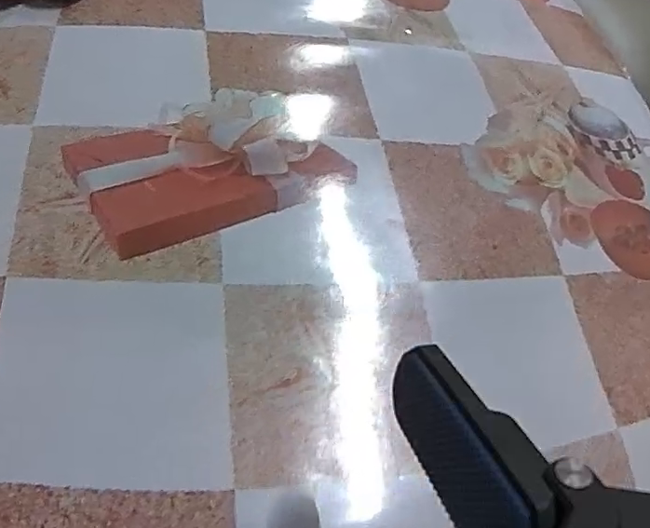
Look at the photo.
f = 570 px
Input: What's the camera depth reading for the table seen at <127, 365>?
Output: 149 millimetres
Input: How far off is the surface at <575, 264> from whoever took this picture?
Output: 216 millimetres
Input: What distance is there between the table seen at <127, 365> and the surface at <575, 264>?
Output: 171 millimetres
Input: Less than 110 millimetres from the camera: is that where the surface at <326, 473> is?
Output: No
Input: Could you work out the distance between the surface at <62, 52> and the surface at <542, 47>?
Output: 254 millimetres
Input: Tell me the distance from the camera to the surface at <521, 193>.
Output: 228 millimetres
